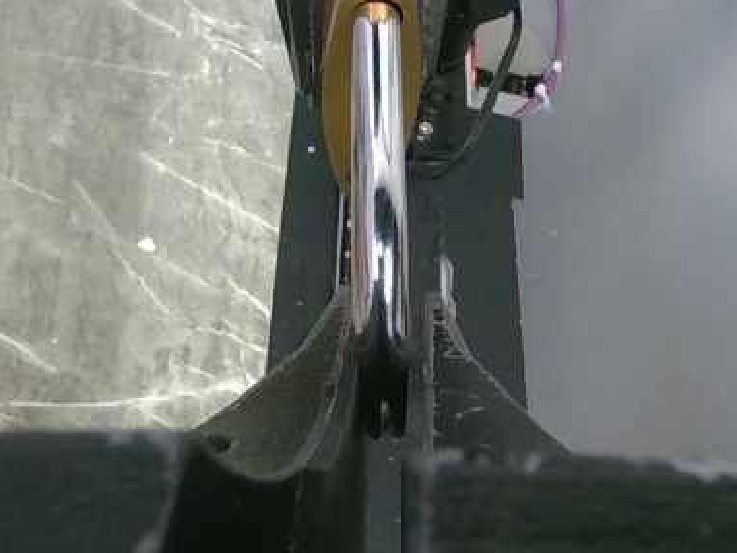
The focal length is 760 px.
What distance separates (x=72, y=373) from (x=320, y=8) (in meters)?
0.302

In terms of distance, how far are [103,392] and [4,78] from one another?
0.194 m

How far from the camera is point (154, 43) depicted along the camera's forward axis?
0.482 m

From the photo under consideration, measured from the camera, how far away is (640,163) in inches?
22.05

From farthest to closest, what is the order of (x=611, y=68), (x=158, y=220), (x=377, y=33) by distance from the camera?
(x=611, y=68), (x=158, y=220), (x=377, y=33)

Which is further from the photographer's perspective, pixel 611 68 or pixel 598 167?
pixel 611 68

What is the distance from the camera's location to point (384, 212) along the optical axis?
0.109 metres

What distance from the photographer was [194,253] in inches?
17.25

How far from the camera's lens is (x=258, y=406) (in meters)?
0.090

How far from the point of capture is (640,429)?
47.3 cm

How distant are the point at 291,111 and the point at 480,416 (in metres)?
0.429

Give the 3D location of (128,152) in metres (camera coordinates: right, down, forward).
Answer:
(-0.139, -0.073, 0.449)

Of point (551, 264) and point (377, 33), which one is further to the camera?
point (551, 264)

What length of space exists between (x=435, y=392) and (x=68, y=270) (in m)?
0.363

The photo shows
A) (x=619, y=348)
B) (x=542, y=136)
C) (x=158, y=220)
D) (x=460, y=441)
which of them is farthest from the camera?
(x=542, y=136)

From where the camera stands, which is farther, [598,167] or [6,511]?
[598,167]

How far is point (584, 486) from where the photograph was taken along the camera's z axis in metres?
0.033

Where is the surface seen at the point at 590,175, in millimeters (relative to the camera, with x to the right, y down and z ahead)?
(163, -74, 541)

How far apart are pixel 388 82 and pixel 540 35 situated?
515mm

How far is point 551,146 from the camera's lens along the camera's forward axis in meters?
0.540

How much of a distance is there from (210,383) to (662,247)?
328mm

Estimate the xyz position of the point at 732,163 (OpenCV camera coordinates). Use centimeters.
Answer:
(29.7, -9.1, 59.1)

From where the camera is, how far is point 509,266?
490 mm
